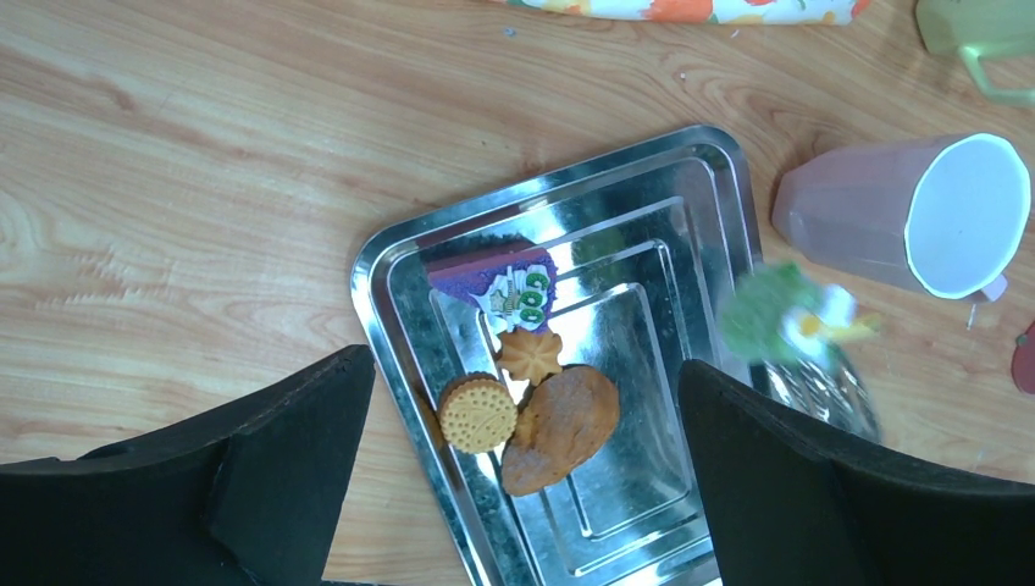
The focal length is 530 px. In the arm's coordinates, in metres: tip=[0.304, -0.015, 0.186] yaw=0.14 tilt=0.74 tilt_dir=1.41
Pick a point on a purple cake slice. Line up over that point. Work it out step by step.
Purple cake slice: at (501, 281)
Where the gripper would land: (457, 287)
Offset right in the image ≈ 0.024 m
Offset up in the image ≈ 0.005 m
Image right, in the arm's axes = (cos(yaw), sin(yaw)) = (cos(0.14), sin(0.14)) = (0.990, 0.140)
Image up, in the arm's axes = (-sin(yaw), cos(yaw)) = (-0.140, 0.990)
Move = offset right × image right + offset up × image up = 0.024 × (0.990, 0.140) + 0.005 × (-0.140, 0.990) = (0.023, 0.008) m
Goal = tip + move = (0.304, -0.015) + (0.023, 0.008) = (0.327, -0.007) m
Distance to move = √(0.023² + 0.008²) = 0.024 m
Lined up before the move (within 0.02 m)? 0.024 ≥ 0.02, so no
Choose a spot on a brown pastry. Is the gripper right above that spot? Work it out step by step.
Brown pastry: at (569, 415)
Where the gripper would land: (457, 287)
Offset right in the image ≈ 0.072 m
Offset up in the image ≈ -0.083 m
Image right, in the arm's axes = (cos(yaw), sin(yaw)) = (cos(0.14), sin(0.14)) = (0.990, 0.140)
Image up, in the arm's axes = (-sin(yaw), cos(yaw)) = (-0.140, 0.990)
Move = offset right × image right + offset up × image up = 0.072 × (0.990, 0.140) + (-0.083) × (-0.140, 0.990) = (0.083, -0.072) m
Goal = tip + move = (0.304, -0.015) + (0.083, -0.072) = (0.387, -0.087) m
Distance to move = √(0.083² + (-0.072)²) = 0.110 m
Lined up (within 0.02 m)? 0.110 ≥ 0.02, so no
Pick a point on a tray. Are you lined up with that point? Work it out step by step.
Tray: at (637, 216)
Where the gripper would land: (457, 287)
Offset right in the image ≈ 0.120 m
Offset up in the image ≈ 0.040 m
Image right, in the arm's axes = (cos(yaw), sin(yaw)) = (cos(0.14), sin(0.14)) = (0.990, 0.140)
Image up, in the arm's axes = (-sin(yaw), cos(yaw)) = (-0.140, 0.990)
Move = offset right × image right + offset up × image up = 0.120 × (0.990, 0.140) + 0.040 × (-0.140, 0.990) = (0.113, 0.056) m
Goal = tip + move = (0.304, -0.015) + (0.113, 0.056) = (0.417, 0.041) m
Distance to move = √(0.113² + 0.056²) = 0.126 m
Lined up (within 0.02 m)? 0.126 ≥ 0.02, so no
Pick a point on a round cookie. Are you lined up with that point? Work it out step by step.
Round cookie: at (480, 409)
Where the gripper would land: (457, 287)
Offset right in the image ≈ 0.018 m
Offset up in the image ≈ -0.079 m
Image right, in the arm's axes = (cos(yaw), sin(yaw)) = (cos(0.14), sin(0.14)) = (0.990, 0.140)
Image up, in the arm's axes = (-sin(yaw), cos(yaw)) = (-0.140, 0.990)
Move = offset right × image right + offset up × image up = 0.018 × (0.990, 0.140) + (-0.079) × (-0.140, 0.990) = (0.029, -0.076) m
Goal = tip + move = (0.304, -0.015) + (0.029, -0.076) = (0.333, -0.091) m
Distance to move = √(0.029² + (-0.076)²) = 0.081 m
Lined up (within 0.02 m)? 0.081 ≥ 0.02, so no
